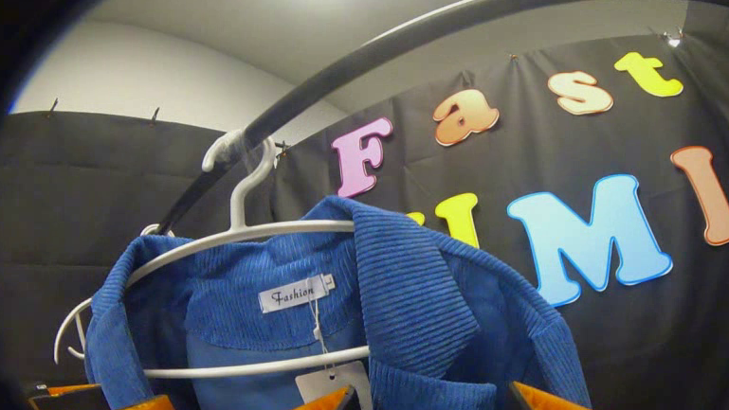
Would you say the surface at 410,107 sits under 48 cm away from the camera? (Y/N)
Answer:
N
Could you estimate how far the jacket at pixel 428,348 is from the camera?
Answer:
13.4 cm
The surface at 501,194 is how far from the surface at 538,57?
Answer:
64.4 cm
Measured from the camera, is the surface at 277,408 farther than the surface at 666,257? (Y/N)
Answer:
N
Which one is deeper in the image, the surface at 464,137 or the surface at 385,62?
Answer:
The surface at 464,137
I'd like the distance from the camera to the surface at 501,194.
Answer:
72.2 cm
